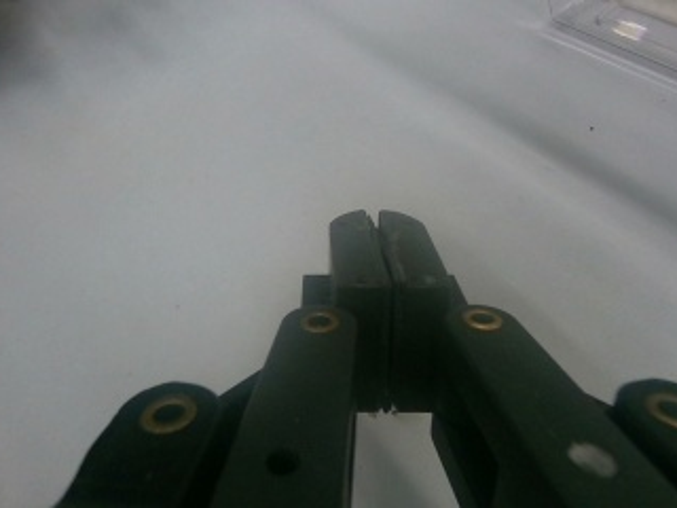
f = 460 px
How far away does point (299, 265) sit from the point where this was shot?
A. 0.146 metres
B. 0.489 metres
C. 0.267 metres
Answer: A. 0.146 metres
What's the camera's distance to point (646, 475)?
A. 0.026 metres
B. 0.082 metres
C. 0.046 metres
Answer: C. 0.046 metres
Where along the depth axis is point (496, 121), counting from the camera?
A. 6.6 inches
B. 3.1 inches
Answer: A. 6.6 inches
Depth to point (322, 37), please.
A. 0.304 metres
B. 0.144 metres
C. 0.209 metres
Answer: C. 0.209 metres
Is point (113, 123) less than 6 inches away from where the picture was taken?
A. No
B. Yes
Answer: A. No
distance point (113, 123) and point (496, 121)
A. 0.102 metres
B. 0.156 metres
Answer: B. 0.156 metres
